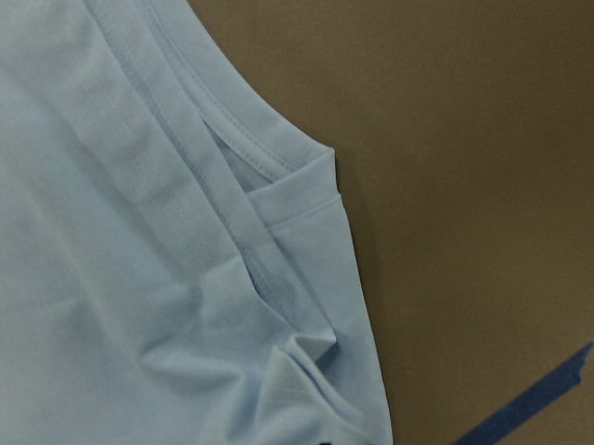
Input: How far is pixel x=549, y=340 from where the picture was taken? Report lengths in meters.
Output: I'd say 0.191 m.
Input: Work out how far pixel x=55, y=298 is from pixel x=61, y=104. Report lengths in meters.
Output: Just about 0.086 m.
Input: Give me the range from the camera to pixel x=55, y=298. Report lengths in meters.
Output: About 0.214 m from the camera.
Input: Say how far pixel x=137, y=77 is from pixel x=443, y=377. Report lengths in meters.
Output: Around 0.180 m, point to point.
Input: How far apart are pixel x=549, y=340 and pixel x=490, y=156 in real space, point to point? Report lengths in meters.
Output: Approximately 0.077 m.
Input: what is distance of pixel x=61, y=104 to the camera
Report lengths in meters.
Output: Somewhere near 0.213 m.
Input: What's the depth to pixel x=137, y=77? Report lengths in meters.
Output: I'd say 0.208 m.
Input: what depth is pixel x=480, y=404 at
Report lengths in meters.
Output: It's about 0.195 m away.
